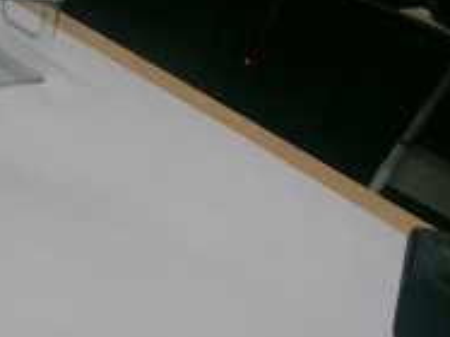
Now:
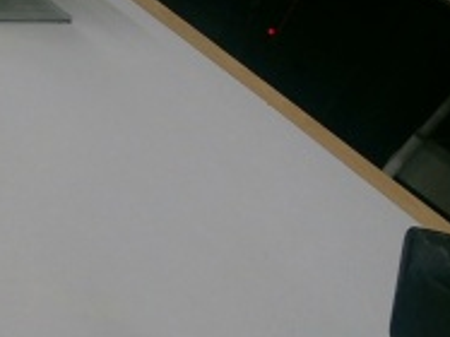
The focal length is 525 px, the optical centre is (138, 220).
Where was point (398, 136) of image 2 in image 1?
[383, 145]
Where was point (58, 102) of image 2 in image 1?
[38, 156]
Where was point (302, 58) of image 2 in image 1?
[279, 83]
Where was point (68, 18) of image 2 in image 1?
[41, 77]
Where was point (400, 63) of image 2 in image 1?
[374, 76]
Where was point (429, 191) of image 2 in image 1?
[422, 195]
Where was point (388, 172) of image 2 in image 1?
[379, 181]
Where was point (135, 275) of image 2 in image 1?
[122, 307]
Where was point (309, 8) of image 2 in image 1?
[279, 35]
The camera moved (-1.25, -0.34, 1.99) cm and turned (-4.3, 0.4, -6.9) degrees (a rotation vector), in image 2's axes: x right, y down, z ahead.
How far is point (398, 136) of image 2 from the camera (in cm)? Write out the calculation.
Same point in image 1: (383, 145)
Lens distortion: small
With the camera's turn undone = (383, 145) rotated by (4.3, -0.4, 6.9) degrees = (391, 135)
Parallax in x = 391 - 398 = -7 px, too small to triangulate
Depth by eye: about 161.2 cm
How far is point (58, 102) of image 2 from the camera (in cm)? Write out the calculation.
Same point in image 1: (38, 156)
Lens distortion: small
With the camera's turn undone = (38, 156) rotated by (4.3, -0.4, 6.9) degrees = (44, 104)
Parallax in x = 44 - 58 = -14 px
Pixels from centre = 44 - 138 = -94 px
Depth = (focal length * move right - pixels from centre * move ahead) / parallax = (525 * (-1.25) - (-94) * 1.99) / (-14) = (-656.25 - (-187.06)) / (-14) = -469.19 / (-14) = 33.5 cm
